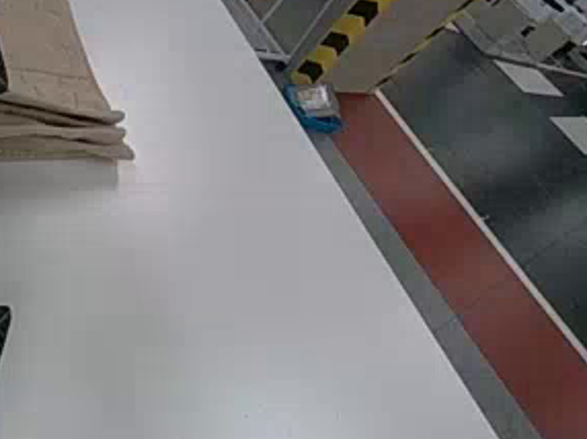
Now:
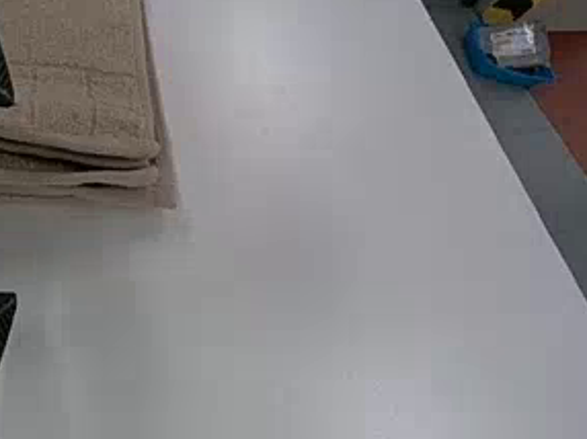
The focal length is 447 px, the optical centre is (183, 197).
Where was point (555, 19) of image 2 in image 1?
[338, 83]
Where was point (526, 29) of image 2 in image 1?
[321, 89]
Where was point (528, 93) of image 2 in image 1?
[328, 137]
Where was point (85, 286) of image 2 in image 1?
[78, 219]
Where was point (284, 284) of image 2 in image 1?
[208, 219]
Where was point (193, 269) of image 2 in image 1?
[149, 210]
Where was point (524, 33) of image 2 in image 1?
[320, 92]
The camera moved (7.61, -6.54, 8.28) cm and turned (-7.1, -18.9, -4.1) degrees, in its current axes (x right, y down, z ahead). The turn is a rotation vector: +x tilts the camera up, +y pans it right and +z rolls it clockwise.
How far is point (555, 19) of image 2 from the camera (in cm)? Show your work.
In image 1: (338, 83)
Lens distortion: small
Corrected for the turn = (338, 83) rotated by (7.1, 18.9, 4.1) degrees = (558, 11)
Parallax in y = 11 - 19 = -8 px, too small to triangulate
Depth by eye: about 195.7 cm
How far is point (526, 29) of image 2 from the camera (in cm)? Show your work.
In image 1: (321, 89)
Lens distortion: small
Corrected for the turn = (321, 89) rotated by (7.1, 18.9, 4.1) degrees = (532, 20)
Parallax in y = 20 - 29 = -9 px, too small to triangulate
Depth by eye: about 170.1 cm
